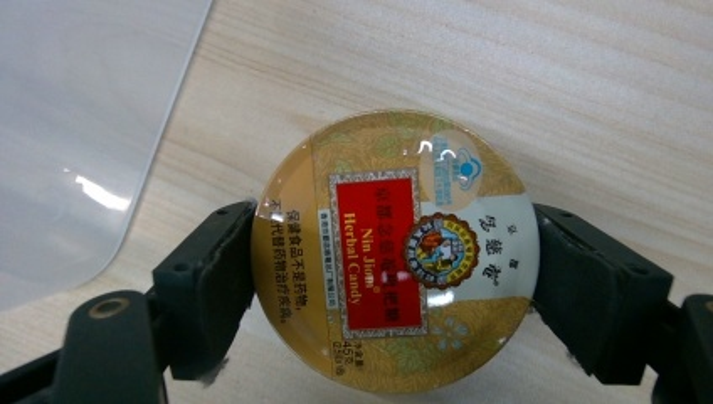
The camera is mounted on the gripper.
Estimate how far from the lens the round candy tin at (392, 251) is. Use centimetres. 7.6
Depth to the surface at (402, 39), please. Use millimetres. 112
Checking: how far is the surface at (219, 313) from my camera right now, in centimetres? 7.0
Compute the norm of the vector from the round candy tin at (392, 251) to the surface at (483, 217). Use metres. 0.020
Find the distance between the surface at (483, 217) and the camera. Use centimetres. 7.4
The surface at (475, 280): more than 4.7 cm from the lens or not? Yes.
